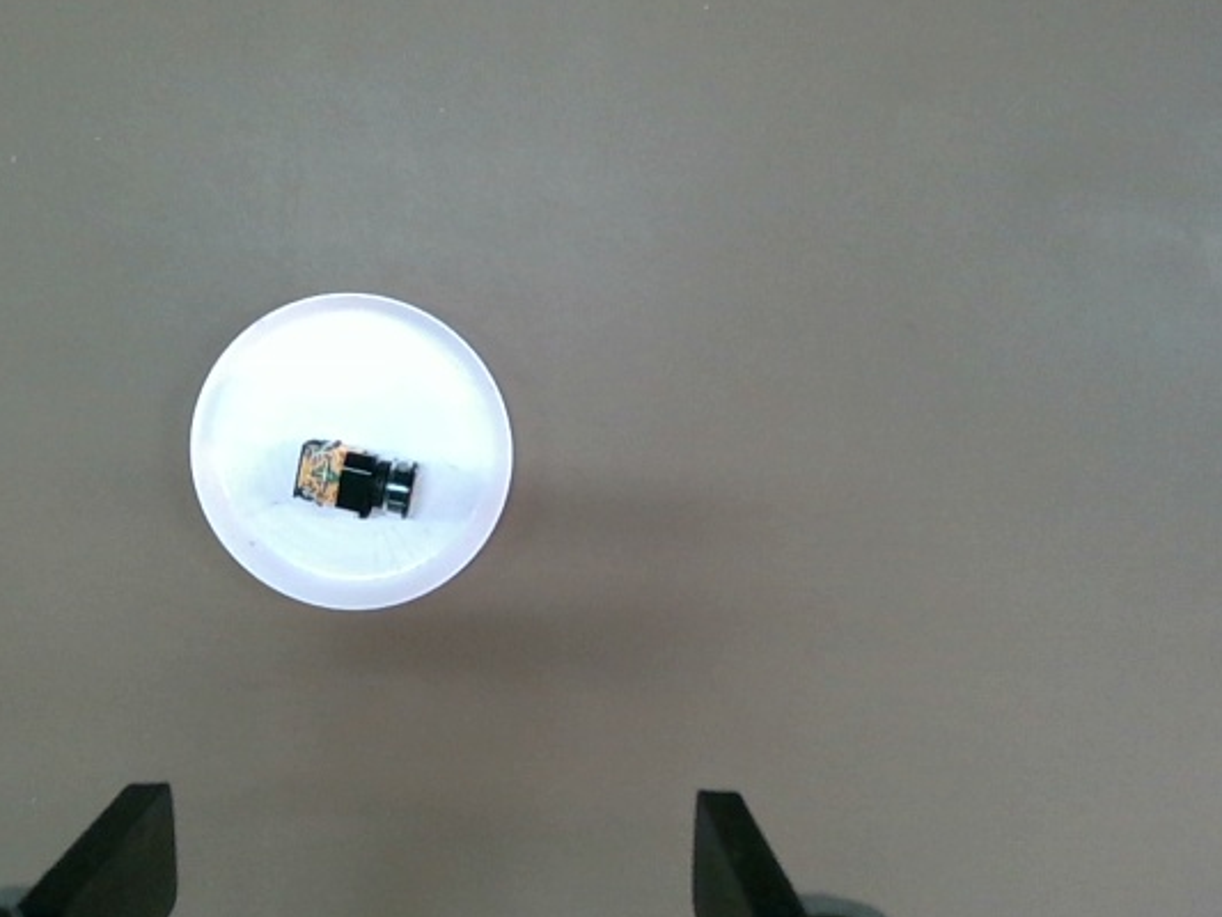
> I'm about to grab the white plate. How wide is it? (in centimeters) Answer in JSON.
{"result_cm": 18.6}
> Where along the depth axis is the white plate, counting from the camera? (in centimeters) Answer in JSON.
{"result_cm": 51.7}
